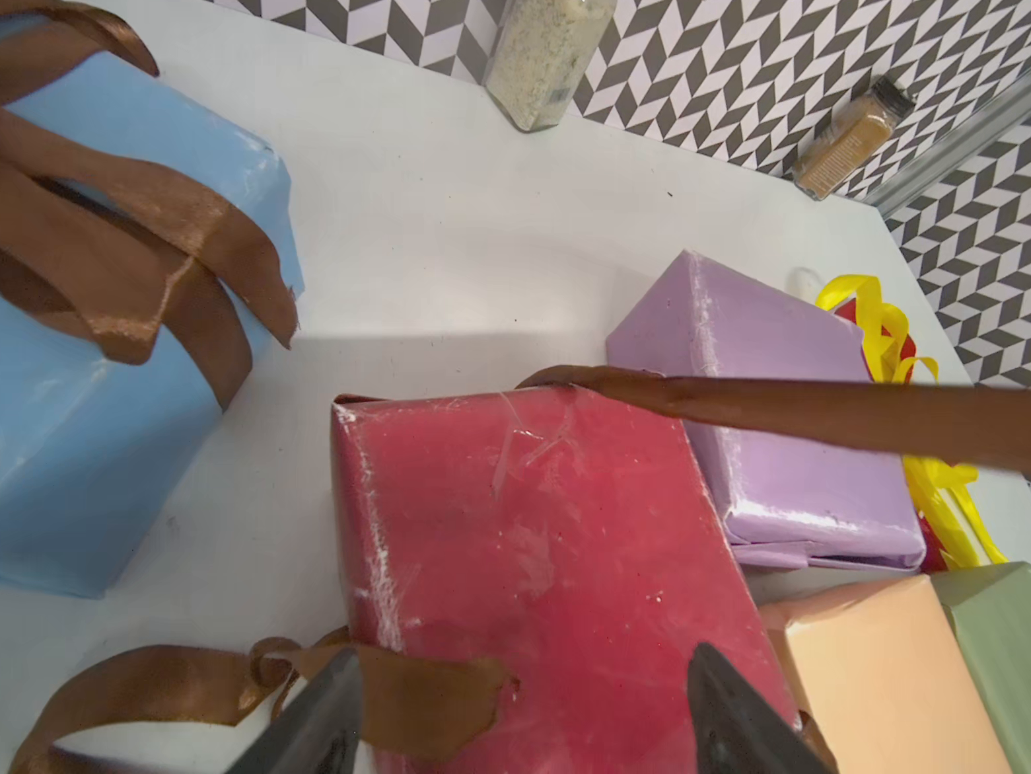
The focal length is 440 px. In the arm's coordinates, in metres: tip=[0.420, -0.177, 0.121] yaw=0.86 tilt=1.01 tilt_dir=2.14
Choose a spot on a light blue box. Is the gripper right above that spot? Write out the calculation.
Light blue box: at (37, 392)
Spot straight below the gripper: (462, 645)
Gap right in the image: about -0.101 m
Gap up in the image: about 0.047 m
Image right, in the arm's axes = (cos(yaw), sin(yaw)) = (cos(0.86), sin(0.86)) = (0.652, 0.758)
Image up, in the arm's axes = (-sin(yaw), cos(yaw)) = (-0.758, 0.652)
Move = gap right * image right + gap up * image up = -0.101 * (0.652, 0.758) + 0.047 * (-0.758, 0.652) = (-0.101, -0.046) m
Target = tip + move = (0.420, -0.177) + (-0.101, -0.046) = (0.319, -0.223) m
Length of the move = sqrt((-0.101)^2 + (-0.046)^2) = 0.111 m
Lined up (within 0.02 m)? 0.111 >= 0.02, so no
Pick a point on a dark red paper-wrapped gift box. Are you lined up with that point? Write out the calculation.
Dark red paper-wrapped gift box: at (554, 530)
Spot straight below the gripper: (462, 645)
Gap right in the image: about 0.029 m
Gap up in the image: about 0.028 m
Image right, in the arm's axes = (cos(yaw), sin(yaw)) = (cos(0.86), sin(0.86)) = (0.652, 0.758)
Image up, in the arm's axes = (-sin(yaw), cos(yaw)) = (-0.758, 0.652)
Move = gap right * image right + gap up * image up = 0.029 * (0.652, 0.758) + 0.028 * (-0.758, 0.652) = (-0.002, 0.040) m
Target = tip + move = (0.420, -0.177) + (-0.002, 0.040) = (0.418, -0.137) m
Length of the move = sqrt((-0.002)^2 + 0.040^2) = 0.040 m
Lined up (within 0.02 m)? 0.040 >= 0.02, so no
